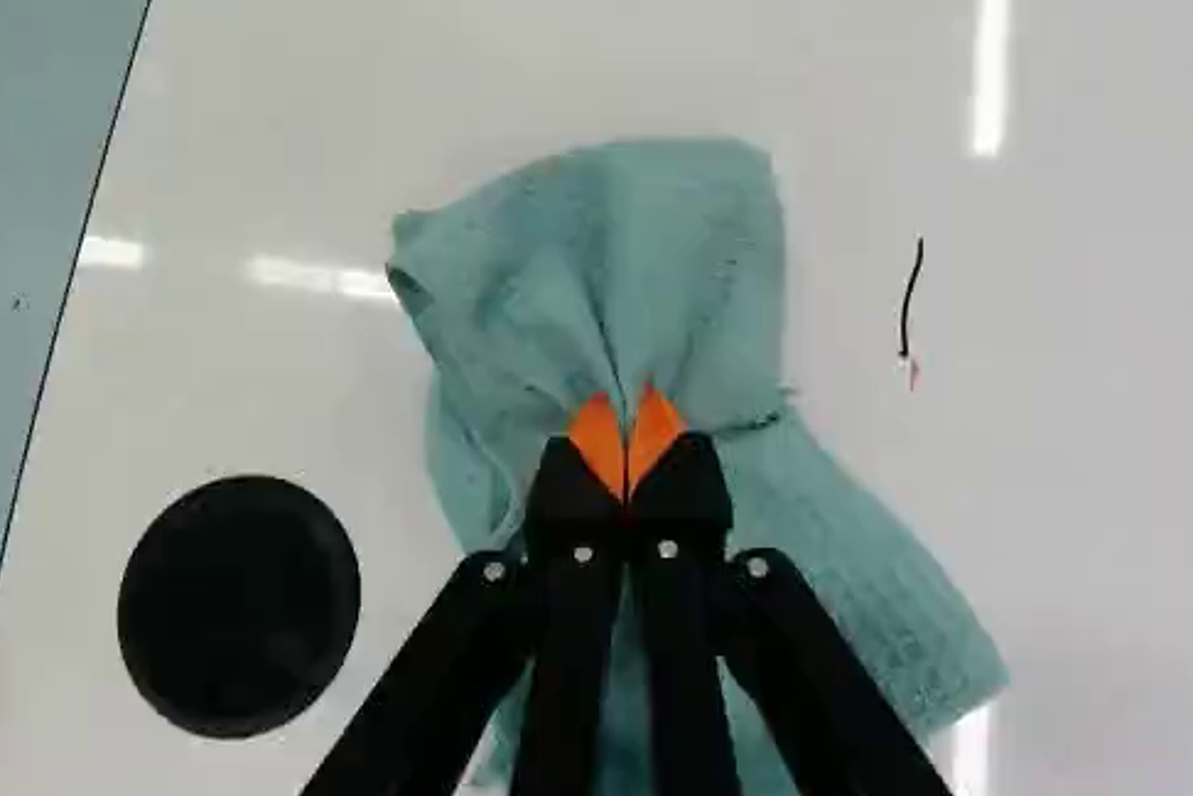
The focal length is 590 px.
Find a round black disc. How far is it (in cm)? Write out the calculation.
Location: (241, 576)
Edges: (239, 477), (239, 735)
Size in pixels = 735 − 477 = 258 px
Actual size ≈ 8.9 cm
Depth = focal length × actual size ÷ size in pixels = 590 × 8.9 ÷ 258 = 20.4 cm
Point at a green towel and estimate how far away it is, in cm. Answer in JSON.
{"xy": [612, 269], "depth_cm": 19.9}
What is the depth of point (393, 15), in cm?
25.6
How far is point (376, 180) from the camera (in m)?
0.24
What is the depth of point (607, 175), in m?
0.21
